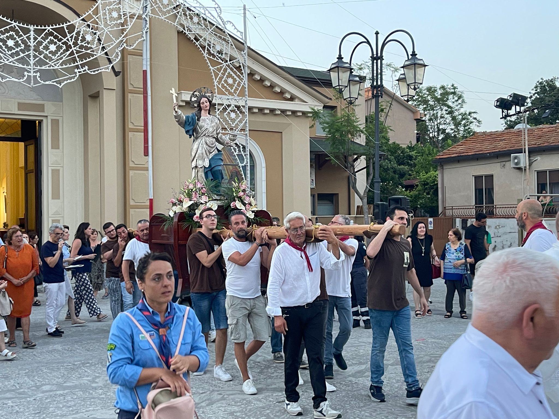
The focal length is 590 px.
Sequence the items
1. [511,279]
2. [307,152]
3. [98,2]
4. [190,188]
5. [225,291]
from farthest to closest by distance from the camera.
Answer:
[307,152] → [98,2] → [190,188] → [225,291] → [511,279]

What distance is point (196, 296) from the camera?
24.7 ft

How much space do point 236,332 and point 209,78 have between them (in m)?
13.7

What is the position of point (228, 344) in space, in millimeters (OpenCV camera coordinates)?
(-793, 2087, 9172)

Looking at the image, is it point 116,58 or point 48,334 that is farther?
point 116,58

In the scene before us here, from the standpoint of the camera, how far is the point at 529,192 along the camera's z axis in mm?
26094

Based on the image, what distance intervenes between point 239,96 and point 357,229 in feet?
43.9

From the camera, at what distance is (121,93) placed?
59.1 feet

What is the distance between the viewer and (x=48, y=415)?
589 cm

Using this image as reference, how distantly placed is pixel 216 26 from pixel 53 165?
6.51 metres

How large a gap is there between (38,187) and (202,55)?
659cm

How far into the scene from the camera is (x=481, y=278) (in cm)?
186

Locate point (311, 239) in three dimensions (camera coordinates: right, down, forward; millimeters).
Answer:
(323, 307, 6016)

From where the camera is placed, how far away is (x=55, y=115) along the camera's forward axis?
18.2m

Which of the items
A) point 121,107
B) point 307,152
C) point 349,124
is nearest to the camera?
point 121,107

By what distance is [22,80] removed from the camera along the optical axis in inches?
574

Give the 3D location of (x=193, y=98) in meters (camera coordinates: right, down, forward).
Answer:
(-1.56, -2.00, 10.66)

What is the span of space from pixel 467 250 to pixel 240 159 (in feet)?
30.3

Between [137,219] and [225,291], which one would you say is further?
[137,219]

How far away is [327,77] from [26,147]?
17.6 metres

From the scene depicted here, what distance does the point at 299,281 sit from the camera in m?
5.84

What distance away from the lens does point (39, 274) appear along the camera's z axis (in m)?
13.9

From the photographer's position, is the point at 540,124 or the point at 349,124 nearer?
the point at 349,124
